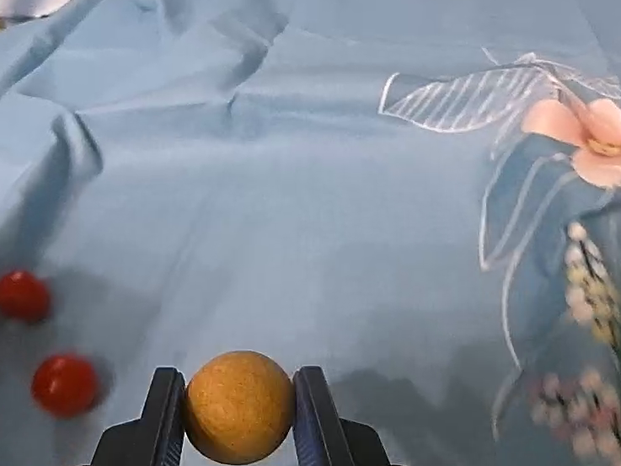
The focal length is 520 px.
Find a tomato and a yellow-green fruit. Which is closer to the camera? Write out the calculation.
Tomato: at (65, 383), depth: about 19.8 cm
Yellow-green fruit: at (238, 399), depth: about 10.6 cm
Depths: 10.6 < 19.8
Closer: yellow-green fruit
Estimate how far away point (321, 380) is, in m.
0.11
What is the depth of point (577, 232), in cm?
17.0
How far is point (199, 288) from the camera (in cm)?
23.9
